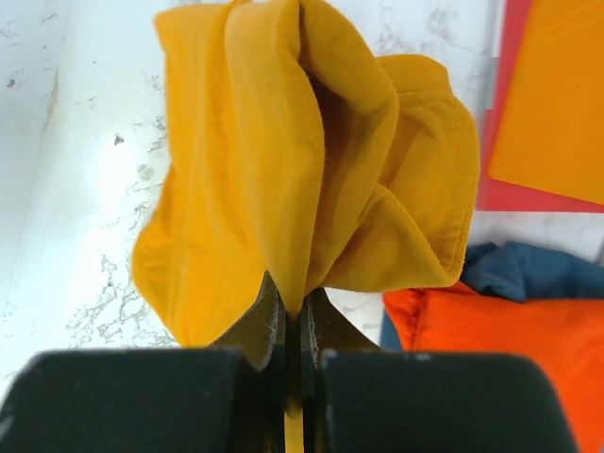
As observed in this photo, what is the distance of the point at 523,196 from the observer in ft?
1.069

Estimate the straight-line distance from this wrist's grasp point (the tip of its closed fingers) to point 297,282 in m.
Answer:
0.037

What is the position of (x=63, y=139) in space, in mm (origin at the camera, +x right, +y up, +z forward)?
(-185, 69, 286)

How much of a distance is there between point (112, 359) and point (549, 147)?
379 millimetres

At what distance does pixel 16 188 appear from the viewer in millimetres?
288

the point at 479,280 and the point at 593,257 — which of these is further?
the point at 593,257

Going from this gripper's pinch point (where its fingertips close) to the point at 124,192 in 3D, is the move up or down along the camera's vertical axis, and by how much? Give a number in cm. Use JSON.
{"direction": "up", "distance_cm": 5.0}

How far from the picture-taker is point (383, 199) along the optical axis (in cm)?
12.4

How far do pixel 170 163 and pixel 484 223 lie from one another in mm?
284

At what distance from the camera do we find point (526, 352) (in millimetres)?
304

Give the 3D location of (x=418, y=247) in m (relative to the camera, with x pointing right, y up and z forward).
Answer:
(0.042, -0.007, 0.130)

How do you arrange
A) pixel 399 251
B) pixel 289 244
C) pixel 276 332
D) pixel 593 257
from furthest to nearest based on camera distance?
pixel 593 257 → pixel 399 251 → pixel 289 244 → pixel 276 332

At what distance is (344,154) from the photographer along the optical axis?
117 millimetres

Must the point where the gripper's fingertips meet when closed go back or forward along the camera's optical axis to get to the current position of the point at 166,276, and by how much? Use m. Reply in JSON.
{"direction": "forward", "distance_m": 0.128}

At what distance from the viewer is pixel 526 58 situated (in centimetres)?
30.3

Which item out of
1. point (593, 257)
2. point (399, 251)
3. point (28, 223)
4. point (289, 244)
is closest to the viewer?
point (289, 244)

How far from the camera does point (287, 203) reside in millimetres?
108

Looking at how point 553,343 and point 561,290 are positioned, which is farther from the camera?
point 561,290

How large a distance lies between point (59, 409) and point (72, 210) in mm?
314

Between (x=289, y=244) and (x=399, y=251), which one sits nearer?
(x=289, y=244)

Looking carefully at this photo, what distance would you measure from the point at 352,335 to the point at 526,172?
1.016 feet

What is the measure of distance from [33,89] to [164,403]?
0.334 metres

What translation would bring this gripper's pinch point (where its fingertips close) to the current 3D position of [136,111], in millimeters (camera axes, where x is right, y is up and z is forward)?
(-128, 112, 141)

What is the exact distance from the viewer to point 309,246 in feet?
0.365

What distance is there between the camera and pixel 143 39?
0.923 feet

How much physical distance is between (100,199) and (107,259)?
1.97 inches

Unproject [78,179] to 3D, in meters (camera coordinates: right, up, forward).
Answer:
(-0.177, 0.038, 0.293)
